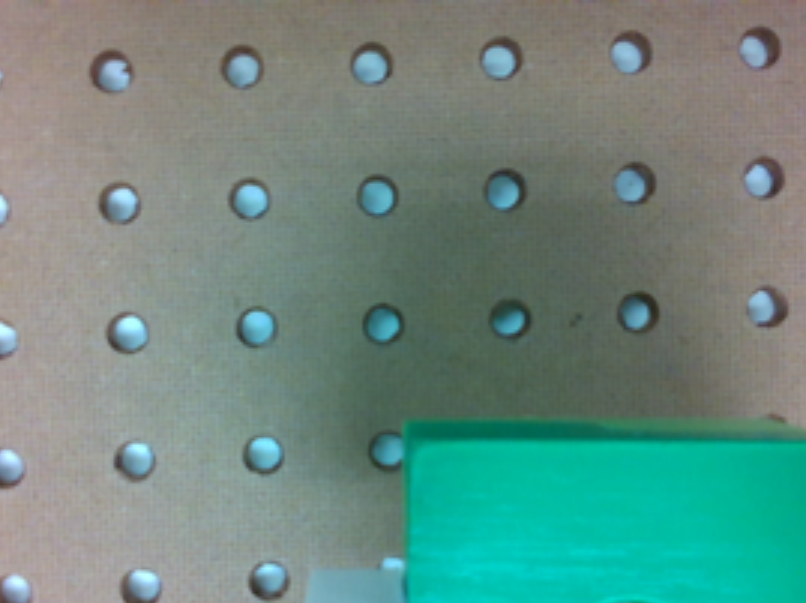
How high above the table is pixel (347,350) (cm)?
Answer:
~0.0 cm
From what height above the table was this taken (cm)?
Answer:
~18.2 cm
